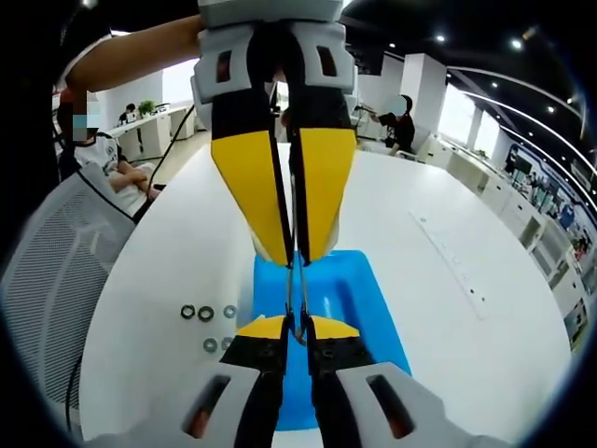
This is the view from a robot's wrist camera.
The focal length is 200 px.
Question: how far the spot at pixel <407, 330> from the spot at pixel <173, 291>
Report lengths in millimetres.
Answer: 293 millimetres.

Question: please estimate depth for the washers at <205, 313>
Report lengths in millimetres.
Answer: 188 millimetres.

